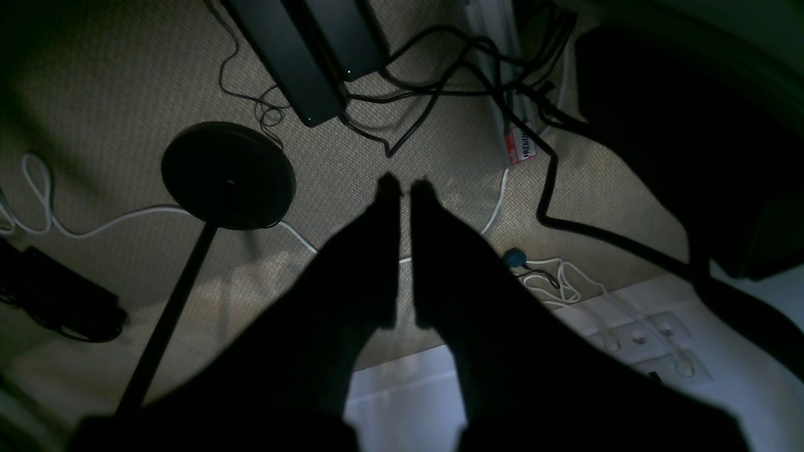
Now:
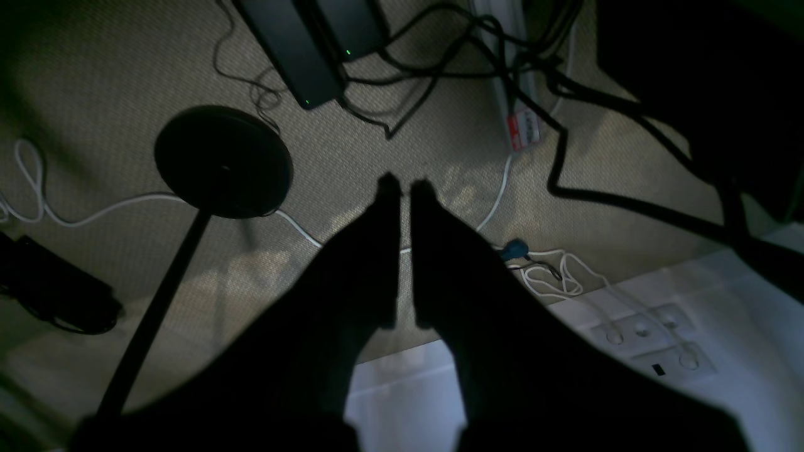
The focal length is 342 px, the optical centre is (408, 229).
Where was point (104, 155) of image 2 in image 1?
[111, 169]
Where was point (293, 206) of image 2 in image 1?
[295, 217]
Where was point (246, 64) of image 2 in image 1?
[250, 83]
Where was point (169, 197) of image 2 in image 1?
[175, 209]
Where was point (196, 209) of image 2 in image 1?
[202, 222]
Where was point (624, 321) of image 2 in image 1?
[621, 328]
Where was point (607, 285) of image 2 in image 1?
[604, 293]
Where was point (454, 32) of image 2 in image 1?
[451, 50]
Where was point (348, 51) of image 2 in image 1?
[349, 71]
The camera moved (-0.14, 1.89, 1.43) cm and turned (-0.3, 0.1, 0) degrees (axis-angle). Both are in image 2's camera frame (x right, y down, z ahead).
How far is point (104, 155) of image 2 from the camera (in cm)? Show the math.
Match in image 1: (111, 169)
Lens distortion: small
Corrected for the turn = (111, 169) rotated by (0.3, -0.1, 0) degrees = (110, 167)
Disparity in y = 167 - 155 = 12 px
Pixels from centre = 167 - 229 = -62 px
Depth = (focal length * move down - pixels from centre * move ahead) / disparity = (342 * 1.89 - (-62) * 1.43) / 12 = (646.38 - (-88.66)) / 12 = 735.04 / 12 = 61.3 cm
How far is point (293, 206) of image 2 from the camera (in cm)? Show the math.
Match in image 1: (295, 217)
Lens distortion: small
Corrected for the turn = (295, 217) rotated by (0.3, -0.1, 0) degrees = (294, 215)
Disparity in y = 215 - 206 = 9 px, too small to triangulate
Depth ~ 72.0 cm
